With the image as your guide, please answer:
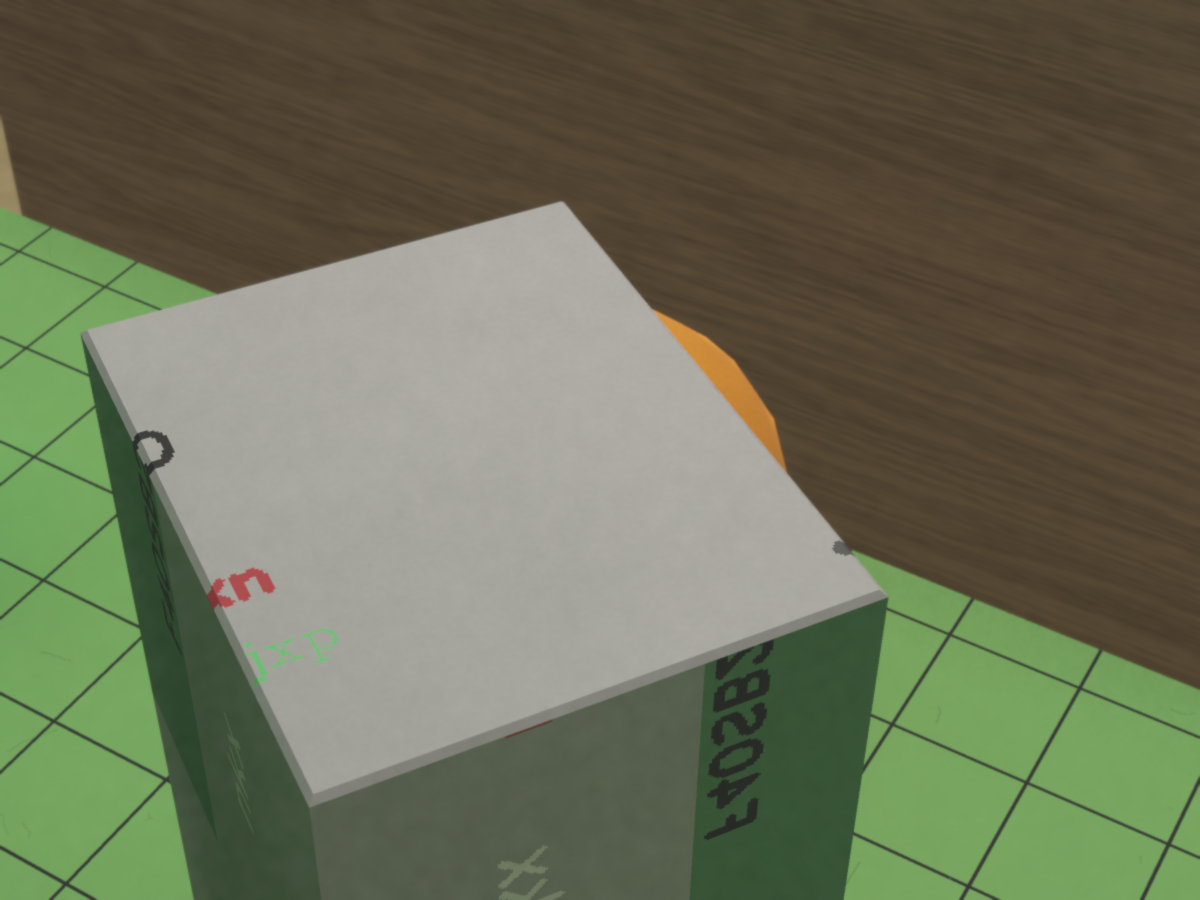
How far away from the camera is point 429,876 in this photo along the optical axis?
222mm

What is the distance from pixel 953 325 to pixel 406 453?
0.33m

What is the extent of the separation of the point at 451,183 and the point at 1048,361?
0.622 feet

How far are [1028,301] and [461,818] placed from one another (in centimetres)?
34.9

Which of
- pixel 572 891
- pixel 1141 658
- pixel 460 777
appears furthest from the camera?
pixel 1141 658

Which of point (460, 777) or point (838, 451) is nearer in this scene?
point (460, 777)

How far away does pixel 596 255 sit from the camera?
10.78 inches

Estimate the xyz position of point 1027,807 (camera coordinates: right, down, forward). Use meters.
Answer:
(0.079, 0.066, 0.380)

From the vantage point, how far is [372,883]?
0.715ft

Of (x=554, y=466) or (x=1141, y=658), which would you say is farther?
(x=1141, y=658)

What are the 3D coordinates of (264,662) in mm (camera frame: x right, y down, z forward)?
(-36, 23, 219)

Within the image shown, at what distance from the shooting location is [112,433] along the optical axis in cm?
26.1

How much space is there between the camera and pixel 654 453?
244mm

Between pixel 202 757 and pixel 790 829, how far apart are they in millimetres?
80

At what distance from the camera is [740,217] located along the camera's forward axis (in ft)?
1.87

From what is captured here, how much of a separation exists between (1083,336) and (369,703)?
35.5 cm

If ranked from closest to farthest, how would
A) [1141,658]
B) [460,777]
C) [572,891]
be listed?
[460,777], [572,891], [1141,658]

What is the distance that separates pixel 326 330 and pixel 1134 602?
0.37 m

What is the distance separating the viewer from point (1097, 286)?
52.1 cm

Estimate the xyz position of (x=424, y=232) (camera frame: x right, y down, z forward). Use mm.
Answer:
(-55, -68, 640)

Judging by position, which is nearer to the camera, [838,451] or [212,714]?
[212,714]

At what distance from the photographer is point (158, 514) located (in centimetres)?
24.4

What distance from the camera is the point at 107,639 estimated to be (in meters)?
0.41
